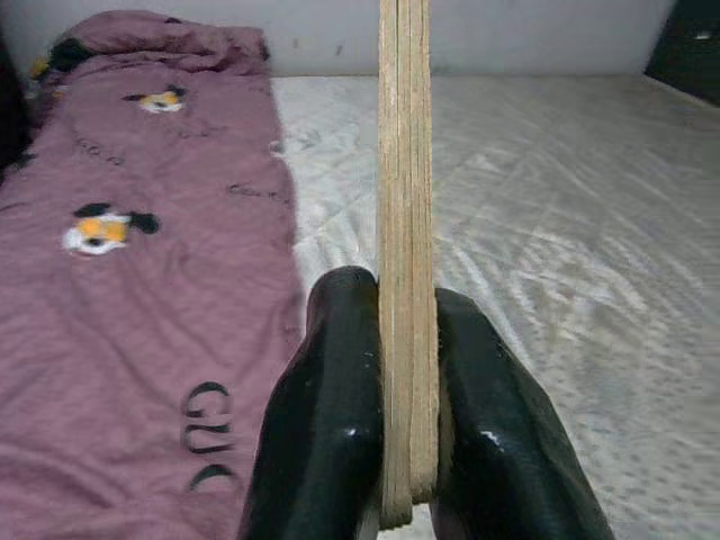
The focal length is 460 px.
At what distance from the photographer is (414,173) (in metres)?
0.081

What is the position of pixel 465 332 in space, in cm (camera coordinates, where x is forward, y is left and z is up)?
(7.3, -1.6, -1.0)

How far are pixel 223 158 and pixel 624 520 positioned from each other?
754 mm

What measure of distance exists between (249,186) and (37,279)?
1.044 ft

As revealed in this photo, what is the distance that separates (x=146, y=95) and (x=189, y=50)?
0.191 m

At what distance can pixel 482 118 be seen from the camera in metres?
1.117

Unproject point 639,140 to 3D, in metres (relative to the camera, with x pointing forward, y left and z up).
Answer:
(1.099, -0.667, 0.311)

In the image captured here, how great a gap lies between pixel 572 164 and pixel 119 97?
3.164ft

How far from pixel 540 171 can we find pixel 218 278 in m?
0.670

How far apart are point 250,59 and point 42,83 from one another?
1.550 ft

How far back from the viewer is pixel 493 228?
29.36 inches

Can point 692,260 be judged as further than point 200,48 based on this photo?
No

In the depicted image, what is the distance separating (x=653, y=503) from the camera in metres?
0.420

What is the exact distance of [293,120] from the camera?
3.338ft

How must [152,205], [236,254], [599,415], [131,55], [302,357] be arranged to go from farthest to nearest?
[131,55] > [152,205] > [236,254] > [599,415] > [302,357]

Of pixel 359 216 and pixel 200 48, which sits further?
pixel 200 48

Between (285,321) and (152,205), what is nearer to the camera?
(285,321)

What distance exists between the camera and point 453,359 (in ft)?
0.221

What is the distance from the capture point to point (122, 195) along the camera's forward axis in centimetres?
70.5

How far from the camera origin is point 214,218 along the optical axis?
0.669m

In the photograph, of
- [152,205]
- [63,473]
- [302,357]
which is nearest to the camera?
[302,357]

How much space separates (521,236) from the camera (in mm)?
734

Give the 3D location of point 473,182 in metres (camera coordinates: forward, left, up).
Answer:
(0.861, -0.207, 0.162)
